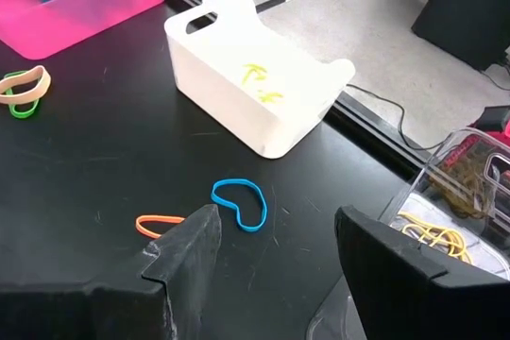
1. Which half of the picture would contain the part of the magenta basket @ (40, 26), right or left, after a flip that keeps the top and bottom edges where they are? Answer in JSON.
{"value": "right"}
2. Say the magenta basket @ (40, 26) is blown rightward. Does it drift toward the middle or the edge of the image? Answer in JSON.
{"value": "the middle"}
